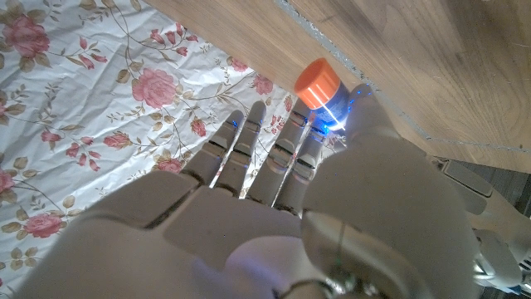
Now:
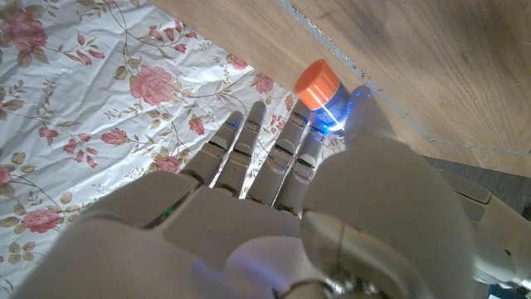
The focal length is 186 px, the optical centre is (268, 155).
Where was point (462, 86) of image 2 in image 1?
[457, 85]
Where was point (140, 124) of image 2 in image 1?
[142, 127]
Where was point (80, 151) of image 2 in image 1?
[83, 155]
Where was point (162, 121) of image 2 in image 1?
[164, 124]
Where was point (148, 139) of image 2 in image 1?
[151, 142]
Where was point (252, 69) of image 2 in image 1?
[252, 71]
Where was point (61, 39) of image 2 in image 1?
[64, 43]
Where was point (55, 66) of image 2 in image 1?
[57, 70]
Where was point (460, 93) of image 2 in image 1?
[454, 92]
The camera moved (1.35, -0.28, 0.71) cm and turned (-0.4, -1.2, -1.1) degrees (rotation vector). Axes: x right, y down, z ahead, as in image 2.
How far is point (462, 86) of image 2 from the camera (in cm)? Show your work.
Same point in image 1: (457, 85)
Lens distortion: small
With the camera's turn undone = (457, 85) rotated by (0.4, 1.2, 1.1) degrees = (467, 86)
Disparity in x = 467 - 462 = 5 px, too small to triangulate
Depth ≈ 25.9 cm
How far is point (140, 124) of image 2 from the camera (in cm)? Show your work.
Same point in image 1: (142, 127)
Lens distortion: small
With the camera's turn undone = (142, 127) rotated by (0.4, 1.2, 1.1) degrees = (148, 124)
Disparity in x = 148 - 140 = 8 px, too small to triangulate
Depth ≈ 41.3 cm
